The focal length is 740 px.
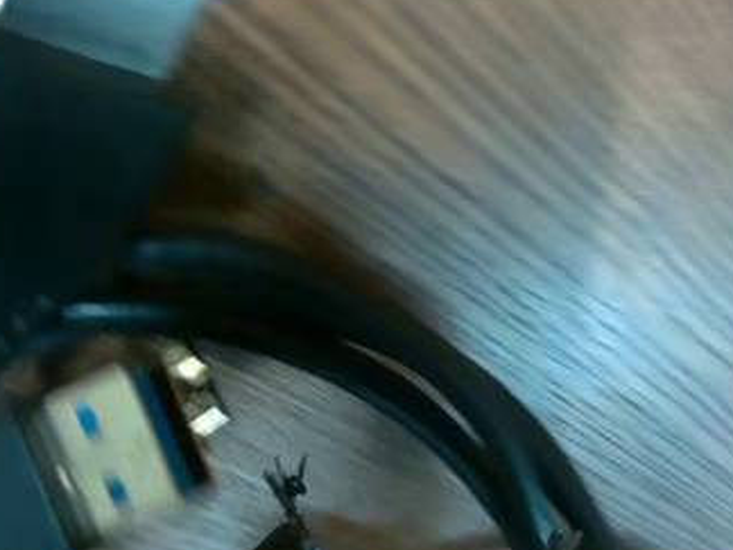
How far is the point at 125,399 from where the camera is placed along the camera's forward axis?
0.254 ft

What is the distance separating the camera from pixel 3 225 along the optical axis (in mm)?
71

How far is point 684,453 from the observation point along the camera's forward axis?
14.2 centimetres

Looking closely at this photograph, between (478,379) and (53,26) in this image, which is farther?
(478,379)

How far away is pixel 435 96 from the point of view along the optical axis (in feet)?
0.31

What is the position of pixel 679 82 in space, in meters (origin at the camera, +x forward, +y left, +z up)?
(0.103, -0.045, 0.028)

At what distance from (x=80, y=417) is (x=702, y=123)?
93 mm

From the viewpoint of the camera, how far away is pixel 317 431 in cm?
11.4

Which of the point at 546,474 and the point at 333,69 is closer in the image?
the point at 333,69

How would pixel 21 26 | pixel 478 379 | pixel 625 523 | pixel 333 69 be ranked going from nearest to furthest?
pixel 21 26
pixel 333 69
pixel 478 379
pixel 625 523

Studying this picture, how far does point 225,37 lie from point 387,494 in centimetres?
7.8

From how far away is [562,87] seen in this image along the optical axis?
3.90 inches

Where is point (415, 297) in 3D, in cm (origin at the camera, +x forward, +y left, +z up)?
(10.8, -0.7, -0.3)

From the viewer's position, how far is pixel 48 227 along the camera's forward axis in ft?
0.24

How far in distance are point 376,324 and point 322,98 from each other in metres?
0.03

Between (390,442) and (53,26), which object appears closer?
(53,26)

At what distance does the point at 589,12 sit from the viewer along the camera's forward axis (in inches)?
3.74

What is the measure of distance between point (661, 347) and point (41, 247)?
10.0 centimetres

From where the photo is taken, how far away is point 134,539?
0.11 m

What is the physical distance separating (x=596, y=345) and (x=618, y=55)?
0.159 feet

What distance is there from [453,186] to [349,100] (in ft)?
0.06

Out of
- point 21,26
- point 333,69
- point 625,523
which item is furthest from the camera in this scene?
point 625,523

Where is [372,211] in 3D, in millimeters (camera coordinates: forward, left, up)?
(100, -1, 8)
